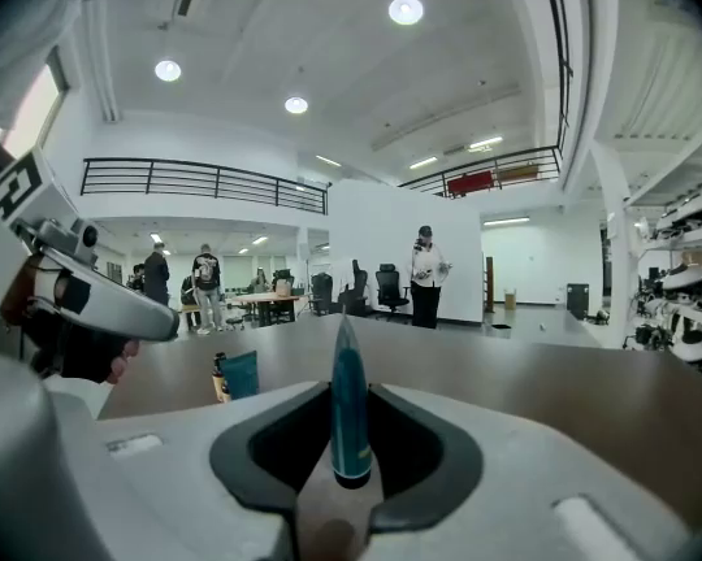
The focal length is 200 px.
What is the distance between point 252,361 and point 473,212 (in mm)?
3846

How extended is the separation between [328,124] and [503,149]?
6400 millimetres

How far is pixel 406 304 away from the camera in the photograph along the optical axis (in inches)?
139.62

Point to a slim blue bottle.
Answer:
(351, 368)

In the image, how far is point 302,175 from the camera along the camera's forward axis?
669.7cm

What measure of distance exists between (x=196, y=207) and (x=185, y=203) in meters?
0.262

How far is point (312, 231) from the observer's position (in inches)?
230.60

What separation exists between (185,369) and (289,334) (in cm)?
32.5

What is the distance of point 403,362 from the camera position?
1.249 ft

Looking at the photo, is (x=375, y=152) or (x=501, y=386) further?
(x=375, y=152)

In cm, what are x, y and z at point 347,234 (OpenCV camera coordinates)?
(-8.3, -118.0, 495.0)

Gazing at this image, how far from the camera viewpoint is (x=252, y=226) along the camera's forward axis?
15.443ft

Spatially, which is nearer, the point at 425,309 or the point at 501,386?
the point at 501,386

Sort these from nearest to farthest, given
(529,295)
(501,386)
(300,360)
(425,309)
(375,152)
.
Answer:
(501,386), (300,360), (425,309), (529,295), (375,152)

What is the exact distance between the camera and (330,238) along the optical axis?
5381 mm

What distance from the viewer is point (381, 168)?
298.30 inches

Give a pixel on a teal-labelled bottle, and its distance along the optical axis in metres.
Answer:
(350, 420), 0.086 metres

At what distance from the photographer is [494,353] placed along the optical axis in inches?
14.41

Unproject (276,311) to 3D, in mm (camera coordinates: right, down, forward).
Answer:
(-1408, 569, 3536)
